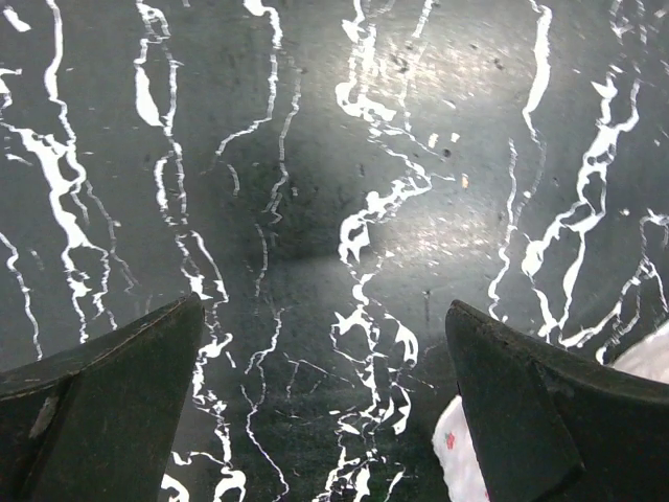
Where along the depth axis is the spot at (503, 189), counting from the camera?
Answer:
Estimated at 22.4 cm.
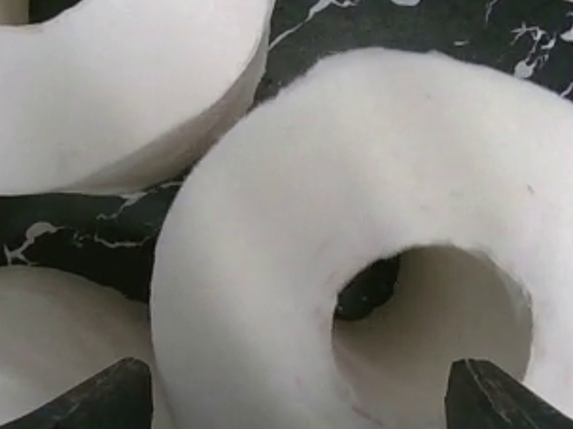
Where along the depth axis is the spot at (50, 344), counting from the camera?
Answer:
Estimated at 17.5 cm.
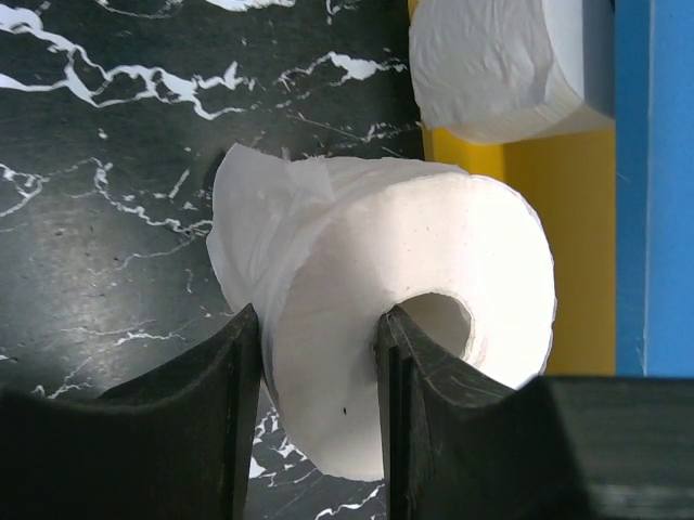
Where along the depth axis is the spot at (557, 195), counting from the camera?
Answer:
Estimated at 27.7 cm.
